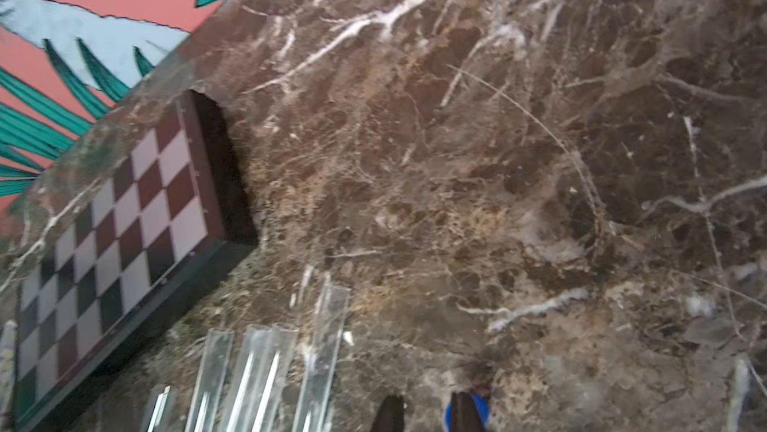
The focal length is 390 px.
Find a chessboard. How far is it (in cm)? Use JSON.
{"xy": [160, 235], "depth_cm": 28.4}
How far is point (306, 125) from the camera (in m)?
0.28
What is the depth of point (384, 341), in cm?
21.0
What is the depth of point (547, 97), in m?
0.20
